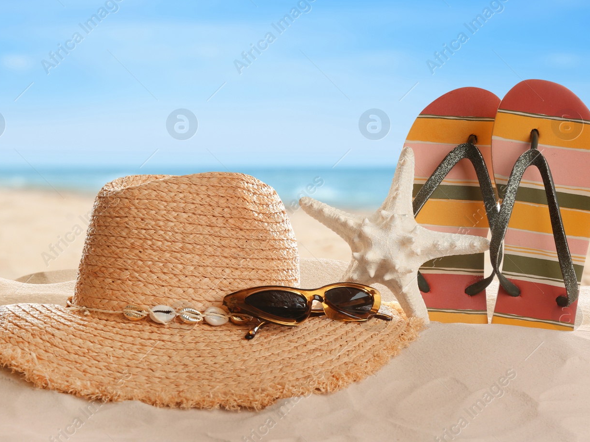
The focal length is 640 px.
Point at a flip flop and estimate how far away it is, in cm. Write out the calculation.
Location: (544, 202)
Endpoints: (539, 326), (550, 82)
Size in pixels = sqrt((550 - 539)^2 + (326 - 82)^2) = 244 px
Real size: about 25.3 cm
Depth = focal length * real size / size in pixels = 640 * 25.3 / 244 = 66.4 cm
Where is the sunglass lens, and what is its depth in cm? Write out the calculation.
Location: (279, 303)
Endpoints: (246, 297), (306, 308)
Size in pixels = sqrt((306 - 246)^2 + (308 - 297)^2) = 61 px
Real size: about 5.1 cm
Depth = focal length * real size / size in pixels = 640 * 5.1 / 61 = 53.5 cm
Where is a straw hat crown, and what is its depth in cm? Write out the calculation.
Location: (183, 241)
Endpoints: (82, 257), (291, 227)
Size in pixels = sqrt((291 - 82)^2 + (257 - 227)^2) = 211 px
Real size: about 18.3 cm
Depth = focal length * real size / size in pixels = 640 * 18.3 / 211 = 55.5 cm
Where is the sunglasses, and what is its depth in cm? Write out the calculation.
Location: (302, 303)
Endpoints: (223, 303), (379, 300)
Size in pixels = sqrt((379 - 223)^2 + (303 - 300)^2) = 156 px
Real size: about 13.3 cm
Depth = focal length * real size / size in pixels = 640 * 13.3 / 156 = 54.6 cm
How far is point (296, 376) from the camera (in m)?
0.492
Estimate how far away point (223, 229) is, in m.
0.555
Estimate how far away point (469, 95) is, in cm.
70.9
